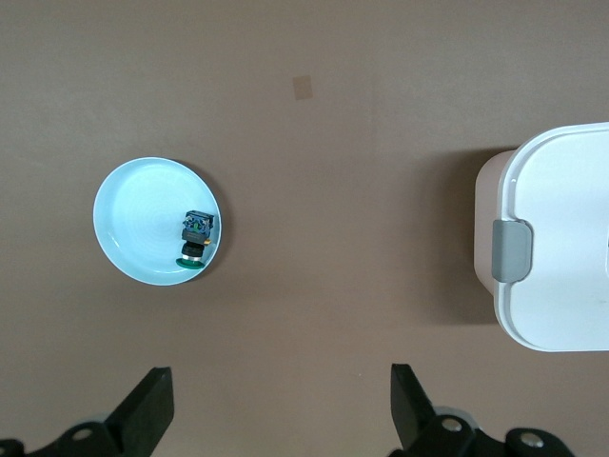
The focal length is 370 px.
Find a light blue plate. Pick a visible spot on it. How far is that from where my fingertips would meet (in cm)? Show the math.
Where the fingertips would meet: at (284, 372), depth: about 16.4 cm
Light blue plate: at (145, 199), depth: about 53.2 cm
Ahead = object depth - fingertip depth = 53.2 - 16.4 = 36.8 cm
Right of the fingertips: about -22.5 cm
Down from the fingertips: about -11.0 cm
Distance = sqrt(ahead^2 + right^2 + down^2) = sqrt(36.8^2 + (-22.5)^2 + (-11.0)^2) = 44.5 cm
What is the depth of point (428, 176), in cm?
50.7
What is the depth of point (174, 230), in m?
0.538
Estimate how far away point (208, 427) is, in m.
0.603
